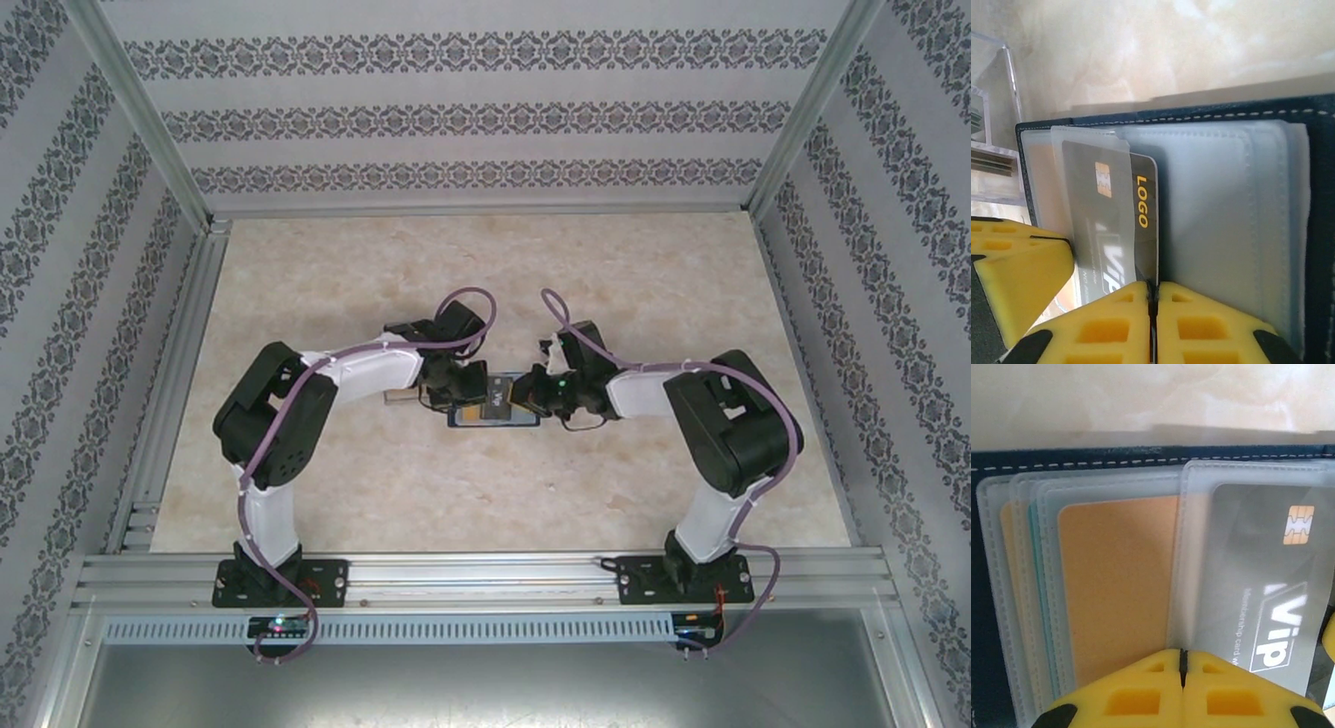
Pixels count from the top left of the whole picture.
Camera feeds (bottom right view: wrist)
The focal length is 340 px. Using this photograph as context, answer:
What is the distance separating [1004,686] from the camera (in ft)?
0.289

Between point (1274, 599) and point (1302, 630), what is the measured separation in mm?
18

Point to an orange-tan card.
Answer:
(1116,593)

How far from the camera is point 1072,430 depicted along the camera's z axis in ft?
0.253

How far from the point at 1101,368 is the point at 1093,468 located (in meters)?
0.022

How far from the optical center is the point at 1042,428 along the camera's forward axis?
0.246 ft

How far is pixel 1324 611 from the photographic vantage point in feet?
0.344

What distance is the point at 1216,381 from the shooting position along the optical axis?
83mm

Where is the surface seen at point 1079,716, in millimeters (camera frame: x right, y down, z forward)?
(-13, 30, 62)

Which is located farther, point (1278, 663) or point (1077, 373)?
point (1278, 663)

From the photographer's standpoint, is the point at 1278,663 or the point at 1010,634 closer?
the point at 1010,634

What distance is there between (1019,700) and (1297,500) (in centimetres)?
8.9

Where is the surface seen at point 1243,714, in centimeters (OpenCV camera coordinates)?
(1.9, 3.6, 7.1)

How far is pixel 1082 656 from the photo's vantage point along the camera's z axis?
0.288 ft

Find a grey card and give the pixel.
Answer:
(1274, 557)

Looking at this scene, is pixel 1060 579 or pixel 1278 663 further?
pixel 1278 663

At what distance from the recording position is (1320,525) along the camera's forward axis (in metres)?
0.094

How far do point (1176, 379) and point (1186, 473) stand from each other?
0.023m

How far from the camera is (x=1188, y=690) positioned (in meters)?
0.069
